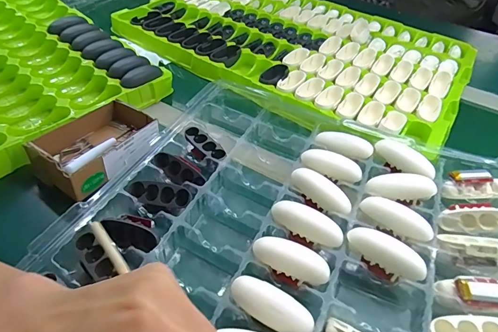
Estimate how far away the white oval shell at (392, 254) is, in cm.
31.5
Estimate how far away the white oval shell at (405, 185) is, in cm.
37.9
